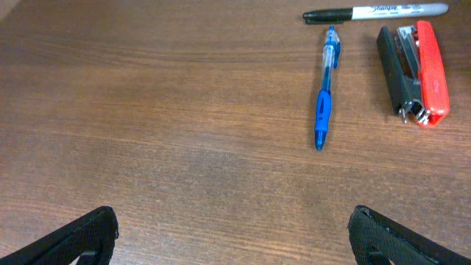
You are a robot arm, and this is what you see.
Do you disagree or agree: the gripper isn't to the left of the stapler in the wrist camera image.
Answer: disagree
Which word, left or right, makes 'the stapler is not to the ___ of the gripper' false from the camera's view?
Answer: right
